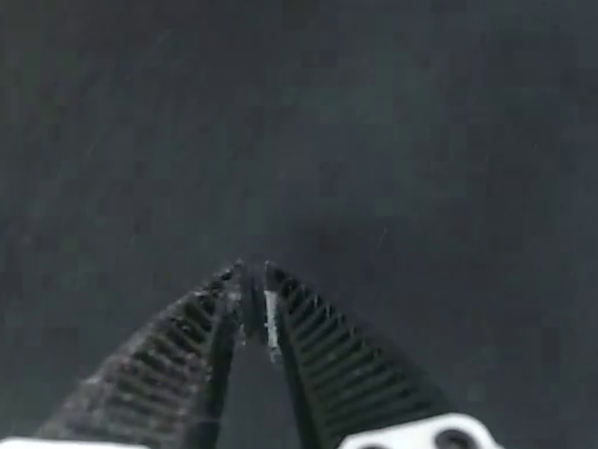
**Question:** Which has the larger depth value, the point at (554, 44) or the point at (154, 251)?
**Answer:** Between the point at (154, 251) and the point at (554, 44), the one that lies farther from the camera is the point at (554, 44).

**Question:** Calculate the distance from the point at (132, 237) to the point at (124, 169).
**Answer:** The point at (132, 237) and the point at (124, 169) sit about 0.8 inches from each other.

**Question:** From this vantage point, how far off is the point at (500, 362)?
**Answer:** The point at (500, 362) appears at a camera distance of 7.4 inches.

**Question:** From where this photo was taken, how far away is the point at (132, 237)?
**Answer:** From where the picture was taken, the point at (132, 237) is about 5.8 inches away.

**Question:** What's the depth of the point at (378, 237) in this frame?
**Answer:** The distance from the camera to the point at (378, 237) is 6.7 inches.

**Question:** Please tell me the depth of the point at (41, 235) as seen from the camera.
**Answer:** From where the picture was taken, the point at (41, 235) is about 5.6 inches away.

